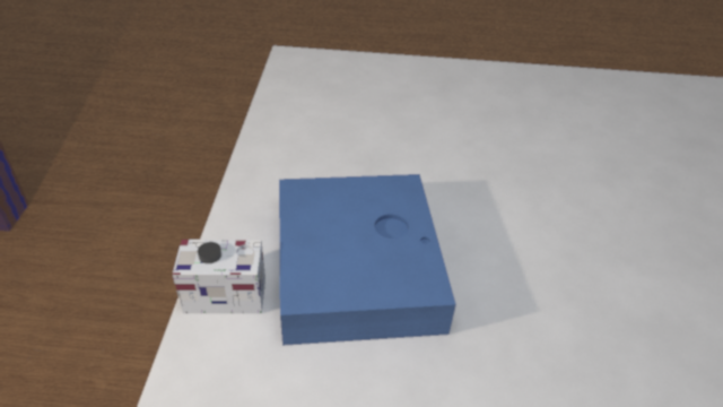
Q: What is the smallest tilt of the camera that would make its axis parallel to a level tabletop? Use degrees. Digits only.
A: 42
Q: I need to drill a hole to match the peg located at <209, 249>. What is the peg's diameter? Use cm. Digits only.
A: 2.2
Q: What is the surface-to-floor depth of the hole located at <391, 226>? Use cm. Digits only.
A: 0.6
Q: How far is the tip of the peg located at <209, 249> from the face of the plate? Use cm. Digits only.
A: 0.8
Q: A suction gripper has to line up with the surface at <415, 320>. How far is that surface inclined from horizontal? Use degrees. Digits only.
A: 90
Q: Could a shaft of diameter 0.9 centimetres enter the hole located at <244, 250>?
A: Yes
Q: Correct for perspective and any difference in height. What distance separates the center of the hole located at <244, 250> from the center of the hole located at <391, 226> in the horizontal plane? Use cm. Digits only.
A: 15.4
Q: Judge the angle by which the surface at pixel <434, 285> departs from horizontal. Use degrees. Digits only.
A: 0
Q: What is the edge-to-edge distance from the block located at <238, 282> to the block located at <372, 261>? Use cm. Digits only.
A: 1.7
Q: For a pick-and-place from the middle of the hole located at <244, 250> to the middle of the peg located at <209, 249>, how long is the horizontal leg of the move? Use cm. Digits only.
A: 3.3
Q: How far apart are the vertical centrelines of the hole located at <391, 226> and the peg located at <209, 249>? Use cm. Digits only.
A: 18.7
